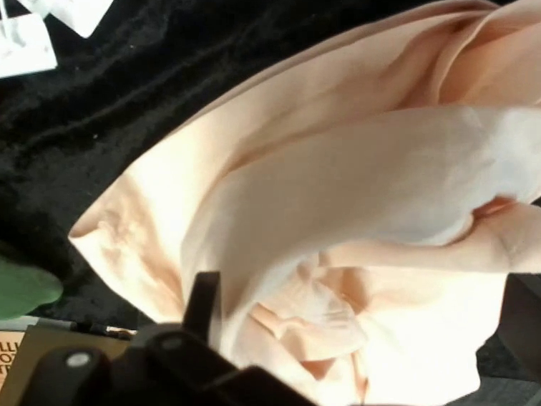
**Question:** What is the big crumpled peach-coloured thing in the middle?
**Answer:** It looks like a loosely bunched piece of cloth, possibly a garment.

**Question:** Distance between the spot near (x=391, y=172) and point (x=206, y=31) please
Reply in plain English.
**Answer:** Somewhere around 9.8 centimeters.

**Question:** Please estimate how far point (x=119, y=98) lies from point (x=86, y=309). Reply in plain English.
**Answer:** That's roughly 13.8 centimeters.

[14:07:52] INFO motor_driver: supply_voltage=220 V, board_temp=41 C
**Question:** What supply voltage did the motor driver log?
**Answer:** The motor driver logged a supply voltage of 220 V.

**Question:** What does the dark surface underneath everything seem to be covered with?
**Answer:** Dark, wrinkled fabric

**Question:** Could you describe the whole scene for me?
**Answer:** A crumpled pale peach cloth lies on a dark, wrinkled surface, with bright light falling on parts of it. Black gripper parts show at the bottom and right edges. Around the left side are a rounded green object, some white pieces in the top corner and something with printed lettering near the bottom.

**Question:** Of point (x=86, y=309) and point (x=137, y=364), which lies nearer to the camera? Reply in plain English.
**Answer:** Point (x=137, y=364) is nearer the lens.

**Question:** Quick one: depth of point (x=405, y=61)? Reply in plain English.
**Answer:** It's roughly 20.7 centimeters from the lens.

